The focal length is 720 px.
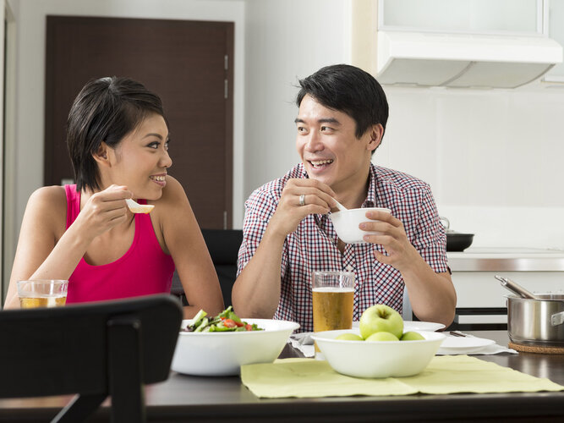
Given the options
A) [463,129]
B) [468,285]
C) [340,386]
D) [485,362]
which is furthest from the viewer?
[463,129]

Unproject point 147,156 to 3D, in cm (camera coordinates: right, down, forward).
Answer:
(-32, -13, 173)

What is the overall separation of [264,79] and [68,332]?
416cm

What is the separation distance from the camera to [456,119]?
3.41 metres

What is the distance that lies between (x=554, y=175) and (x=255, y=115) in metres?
2.18

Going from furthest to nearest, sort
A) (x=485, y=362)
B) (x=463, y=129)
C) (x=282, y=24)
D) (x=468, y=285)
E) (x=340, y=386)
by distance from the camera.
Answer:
(x=282, y=24) > (x=463, y=129) > (x=468, y=285) > (x=485, y=362) > (x=340, y=386)

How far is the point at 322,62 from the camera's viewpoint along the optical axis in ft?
11.1

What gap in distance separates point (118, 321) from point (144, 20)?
5.25m

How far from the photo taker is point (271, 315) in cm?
171

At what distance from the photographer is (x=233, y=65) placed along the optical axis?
5645mm

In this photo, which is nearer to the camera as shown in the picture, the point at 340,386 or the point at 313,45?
the point at 340,386

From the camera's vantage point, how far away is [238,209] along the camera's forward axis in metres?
5.62

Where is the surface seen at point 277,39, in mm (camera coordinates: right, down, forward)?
(-25, -1014, 4247)

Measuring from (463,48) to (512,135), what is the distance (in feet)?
2.25

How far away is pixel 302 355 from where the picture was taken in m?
1.26

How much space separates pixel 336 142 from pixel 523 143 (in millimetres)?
1914

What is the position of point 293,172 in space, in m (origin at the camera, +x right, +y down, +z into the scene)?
(0.03, -0.11, 2.00)

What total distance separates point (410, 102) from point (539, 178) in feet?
2.45

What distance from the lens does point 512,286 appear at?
137cm

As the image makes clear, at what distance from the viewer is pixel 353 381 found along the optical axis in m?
1.01

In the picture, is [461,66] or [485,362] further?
[461,66]

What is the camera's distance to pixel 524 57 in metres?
2.98

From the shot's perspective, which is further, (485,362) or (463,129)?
(463,129)
